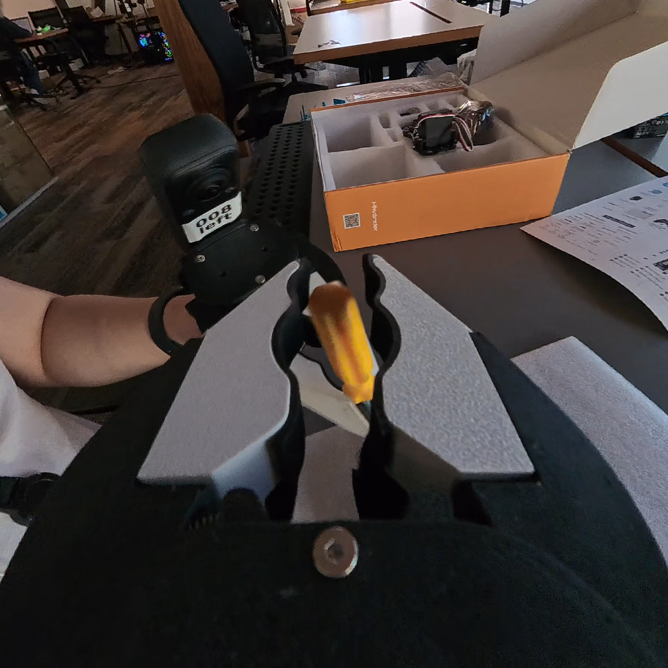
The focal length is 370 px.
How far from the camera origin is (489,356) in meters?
0.09

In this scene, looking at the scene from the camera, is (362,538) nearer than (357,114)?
Yes

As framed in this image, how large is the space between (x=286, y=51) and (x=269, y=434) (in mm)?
3611

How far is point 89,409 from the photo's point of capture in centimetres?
48.5

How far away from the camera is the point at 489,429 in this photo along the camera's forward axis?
0.07 metres

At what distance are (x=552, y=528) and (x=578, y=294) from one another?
38.5 centimetres

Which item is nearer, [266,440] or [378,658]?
[378,658]

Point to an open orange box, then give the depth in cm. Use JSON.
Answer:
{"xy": [441, 199], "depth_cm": 42.5}

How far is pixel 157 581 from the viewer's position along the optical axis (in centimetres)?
5.2

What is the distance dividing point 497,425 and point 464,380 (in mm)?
12

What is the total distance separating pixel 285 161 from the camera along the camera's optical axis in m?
0.64

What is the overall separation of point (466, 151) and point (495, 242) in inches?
4.90

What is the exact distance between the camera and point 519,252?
0.42 m

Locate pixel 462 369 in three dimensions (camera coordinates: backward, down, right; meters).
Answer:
(-0.085, 0.007, 0.029)

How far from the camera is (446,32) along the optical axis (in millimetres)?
1154

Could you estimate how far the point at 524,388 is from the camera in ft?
0.27

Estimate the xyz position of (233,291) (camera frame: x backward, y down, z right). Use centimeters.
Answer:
(-21.9, -2.7, -5.8)
